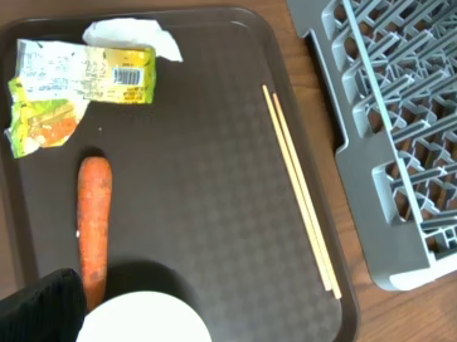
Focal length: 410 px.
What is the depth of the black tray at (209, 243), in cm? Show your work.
Actual span ~ 30.0 cm
Edges: (13, 224), (314, 167)
Span in pixels = sqrt((314 - 13)**2 + (224 - 167)**2) = 306 px
Depth = focal length * actual span / span in pixels = 410 * 30.0 / 306 = 40.2 cm
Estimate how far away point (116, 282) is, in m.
0.373
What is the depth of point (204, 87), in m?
0.456
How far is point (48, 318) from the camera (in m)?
0.081
